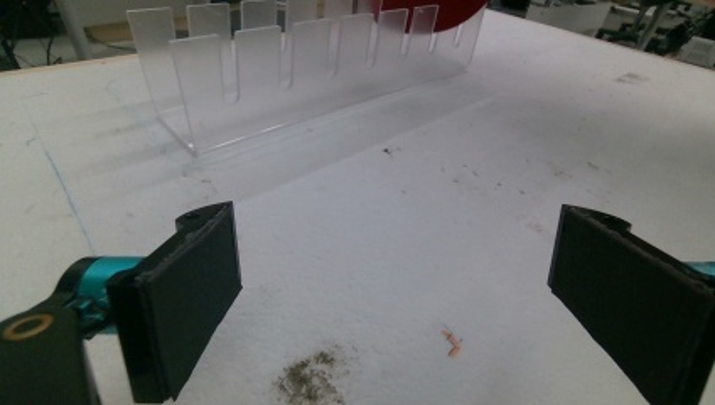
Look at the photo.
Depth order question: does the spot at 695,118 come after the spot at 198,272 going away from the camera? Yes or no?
Yes

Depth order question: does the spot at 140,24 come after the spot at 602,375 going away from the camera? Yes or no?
Yes

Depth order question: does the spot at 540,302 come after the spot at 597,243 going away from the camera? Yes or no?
Yes

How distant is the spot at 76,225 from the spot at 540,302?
I'd say 222 millimetres.

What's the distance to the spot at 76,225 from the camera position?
Close to 177 millimetres.

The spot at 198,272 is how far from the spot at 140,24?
Just about 219 millimetres.

